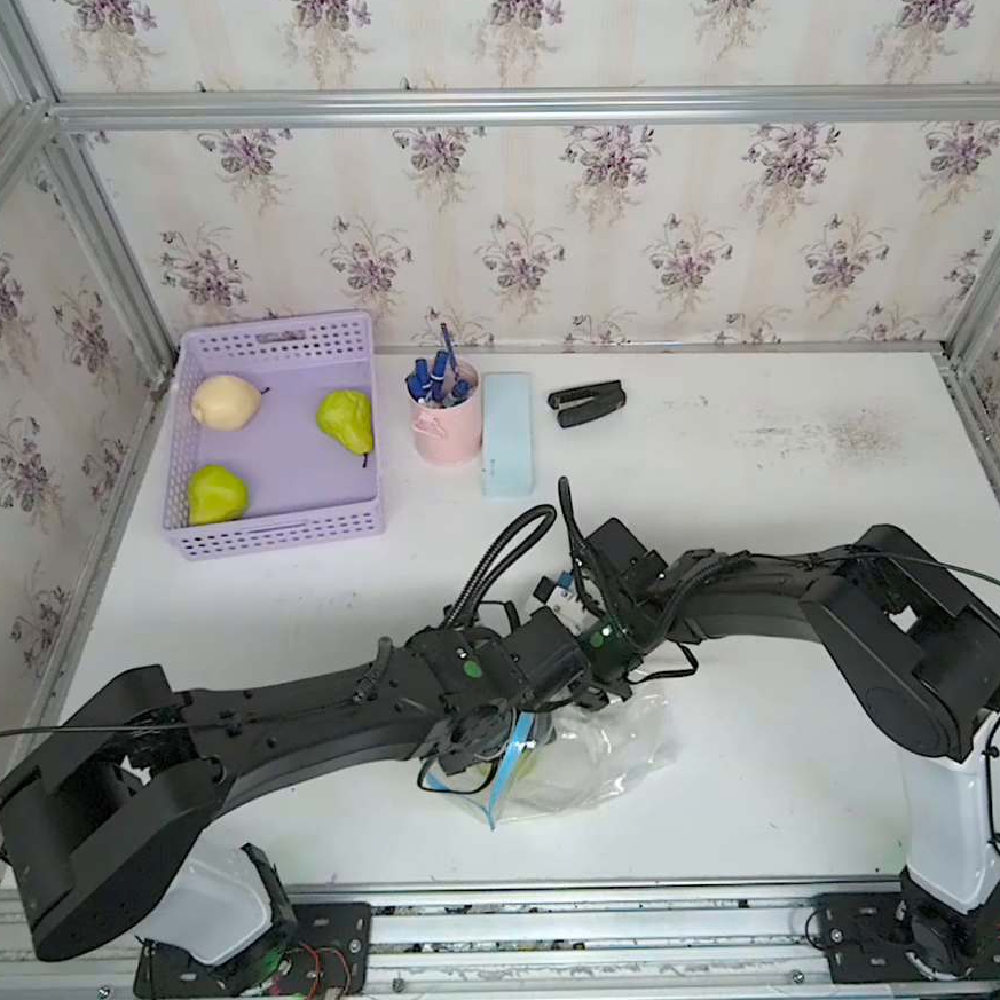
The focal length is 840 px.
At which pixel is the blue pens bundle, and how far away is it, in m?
(441, 382), 1.074 m
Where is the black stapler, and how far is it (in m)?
(588, 401), 1.134 m
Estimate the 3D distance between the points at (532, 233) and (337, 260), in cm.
27.2
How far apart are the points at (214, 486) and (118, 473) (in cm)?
23.4
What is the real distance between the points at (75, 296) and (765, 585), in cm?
91.8
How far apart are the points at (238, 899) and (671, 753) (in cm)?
43.7
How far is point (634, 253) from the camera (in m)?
1.155
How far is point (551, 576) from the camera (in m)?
0.929
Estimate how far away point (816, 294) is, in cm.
121.5
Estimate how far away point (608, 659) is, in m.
0.816
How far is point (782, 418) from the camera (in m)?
1.158
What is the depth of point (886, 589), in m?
0.589
